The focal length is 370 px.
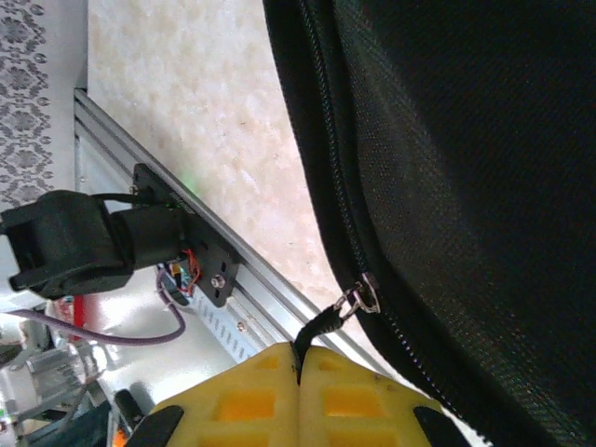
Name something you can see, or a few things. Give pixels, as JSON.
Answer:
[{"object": "metal slider", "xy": [368, 292]}]

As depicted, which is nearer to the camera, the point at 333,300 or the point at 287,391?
the point at 287,391

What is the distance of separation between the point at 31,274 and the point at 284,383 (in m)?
0.284

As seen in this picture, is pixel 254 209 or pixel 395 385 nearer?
pixel 395 385

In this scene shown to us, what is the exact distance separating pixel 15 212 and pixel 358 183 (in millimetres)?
297

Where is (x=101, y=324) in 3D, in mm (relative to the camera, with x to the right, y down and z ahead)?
(-371, 184, 688)

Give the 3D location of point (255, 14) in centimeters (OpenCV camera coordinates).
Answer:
(-3.1, -15.8, 26.9)

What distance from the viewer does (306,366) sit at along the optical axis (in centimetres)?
7.9

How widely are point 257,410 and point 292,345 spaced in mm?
20

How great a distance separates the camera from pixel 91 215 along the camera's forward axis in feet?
1.010

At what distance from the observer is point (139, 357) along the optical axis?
1.926 feet

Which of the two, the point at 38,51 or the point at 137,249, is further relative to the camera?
the point at 38,51

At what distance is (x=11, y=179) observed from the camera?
1.803 ft

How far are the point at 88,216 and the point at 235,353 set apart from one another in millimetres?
196

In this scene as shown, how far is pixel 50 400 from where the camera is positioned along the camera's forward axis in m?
0.657

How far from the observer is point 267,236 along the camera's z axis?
31.1 cm

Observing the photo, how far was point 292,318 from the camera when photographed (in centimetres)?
31.0

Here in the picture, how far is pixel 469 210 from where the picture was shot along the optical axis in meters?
0.072
